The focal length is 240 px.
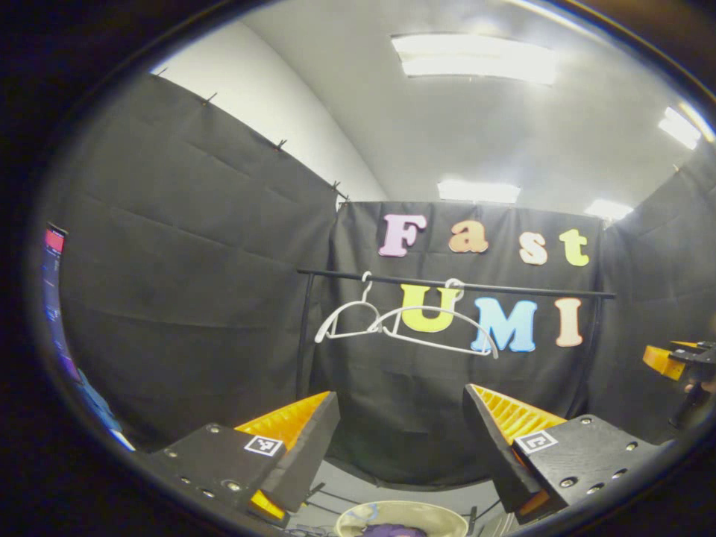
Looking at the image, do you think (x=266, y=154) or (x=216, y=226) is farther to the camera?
(x=266, y=154)

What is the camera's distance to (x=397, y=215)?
5.339ft

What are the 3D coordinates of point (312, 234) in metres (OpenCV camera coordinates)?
(-0.307, -0.257, 1.569)

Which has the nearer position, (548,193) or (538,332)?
(538,332)

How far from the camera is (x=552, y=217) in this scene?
3.866 feet

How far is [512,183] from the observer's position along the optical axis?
104.15 inches

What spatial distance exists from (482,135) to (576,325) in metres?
2.458

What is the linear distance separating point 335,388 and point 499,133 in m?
3.124

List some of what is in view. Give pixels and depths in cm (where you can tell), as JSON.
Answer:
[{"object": "purple clothes", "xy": [392, 531]}, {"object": "black rail", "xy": [512, 289], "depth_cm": 56.9}, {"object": "laundry hamper", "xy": [362, 514]}]

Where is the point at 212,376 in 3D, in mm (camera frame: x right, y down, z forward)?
(-643, 501, 772)

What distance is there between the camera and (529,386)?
834mm

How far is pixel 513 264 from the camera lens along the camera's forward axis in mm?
1184

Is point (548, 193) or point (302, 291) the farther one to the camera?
point (548, 193)

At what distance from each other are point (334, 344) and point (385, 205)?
3.764 ft

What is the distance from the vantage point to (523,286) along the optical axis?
110.3 centimetres

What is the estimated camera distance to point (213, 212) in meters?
0.930

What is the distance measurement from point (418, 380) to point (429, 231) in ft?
3.400

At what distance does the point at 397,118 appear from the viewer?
2.186m
